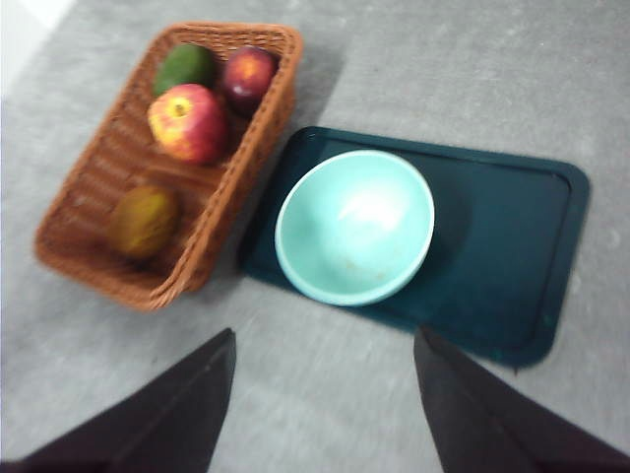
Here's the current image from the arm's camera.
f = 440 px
If the camera pans steadily, which direction, right or left, makes the tray located at [488, 286] drop out of view soonest?
left
If the camera were rotated 180 degrees about its viewing axis, would the red-yellow apple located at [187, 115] appear to the right of the gripper?
yes
